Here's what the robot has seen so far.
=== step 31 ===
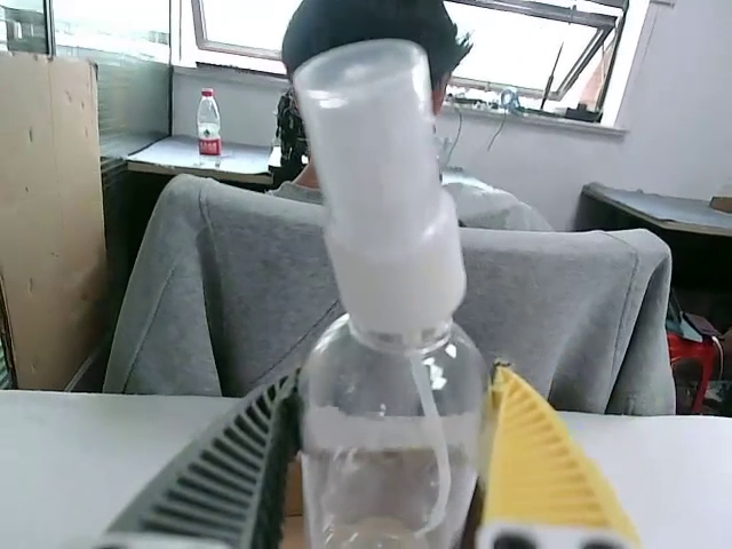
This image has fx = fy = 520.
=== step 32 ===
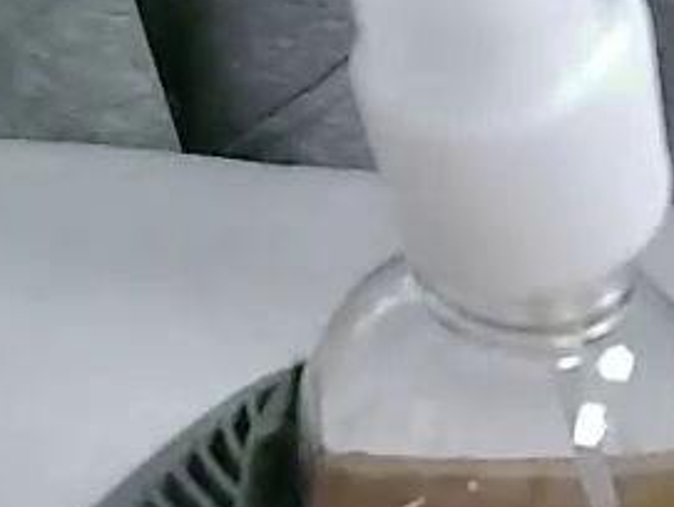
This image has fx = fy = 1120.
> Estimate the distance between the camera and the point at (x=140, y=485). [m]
0.11m
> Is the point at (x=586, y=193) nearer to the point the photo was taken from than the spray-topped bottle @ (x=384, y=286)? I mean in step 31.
no
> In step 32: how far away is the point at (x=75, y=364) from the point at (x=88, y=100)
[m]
0.06m
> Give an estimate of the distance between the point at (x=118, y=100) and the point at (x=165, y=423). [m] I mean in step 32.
0.08m
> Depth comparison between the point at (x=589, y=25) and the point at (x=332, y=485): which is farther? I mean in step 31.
the point at (x=589, y=25)
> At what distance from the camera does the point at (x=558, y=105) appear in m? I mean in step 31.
2.08m
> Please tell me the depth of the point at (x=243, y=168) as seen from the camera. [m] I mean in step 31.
1.23m
